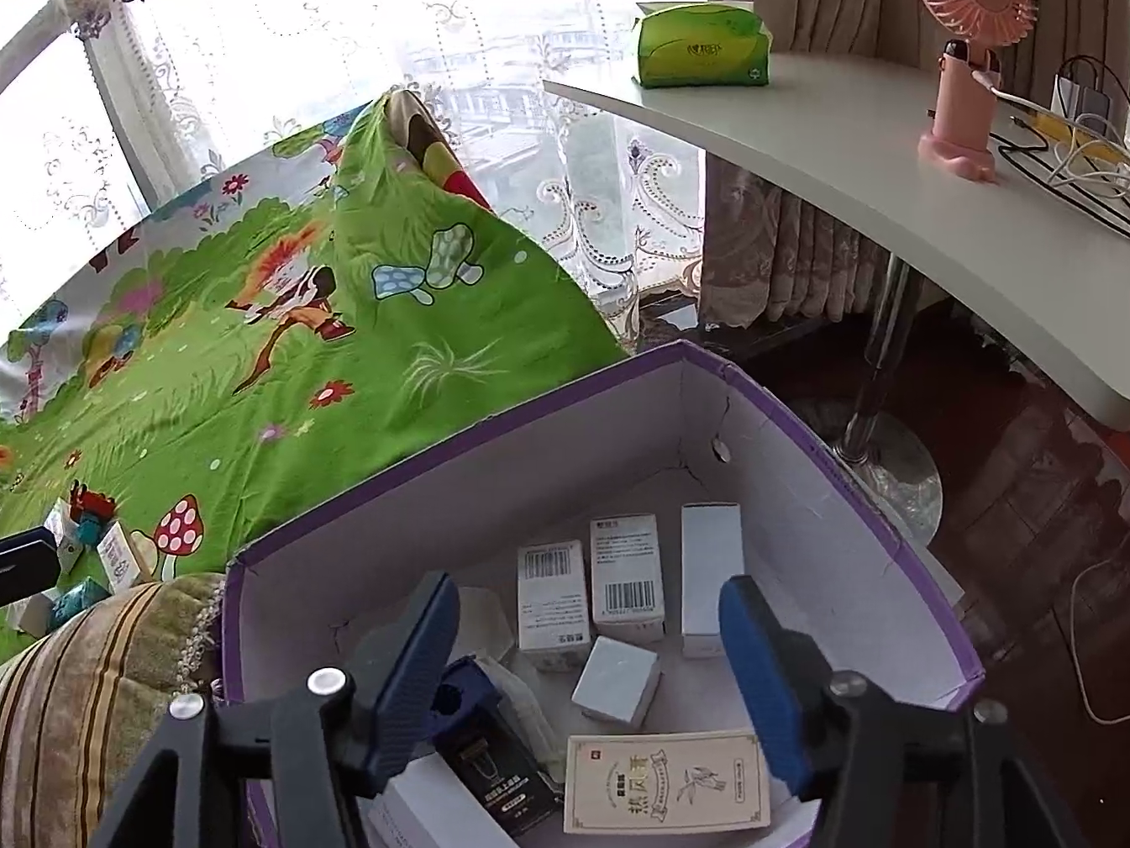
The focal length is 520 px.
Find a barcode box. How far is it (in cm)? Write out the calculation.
Pixel: (627, 603)
Edge pixels: (591, 580), (661, 577)
Size in the image = sqrt((661 - 591)^2 + (580 - 577)^2) = 70 px
True size: about 3.9 cm
Depth = focal length * true size / size in the image = 520 * 3.9 / 70 = 29.0 cm
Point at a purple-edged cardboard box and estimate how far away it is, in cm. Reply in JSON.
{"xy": [655, 432], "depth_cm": 34.0}
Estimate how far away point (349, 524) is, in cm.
26.6
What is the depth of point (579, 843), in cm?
22.0
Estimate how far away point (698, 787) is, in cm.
19.8
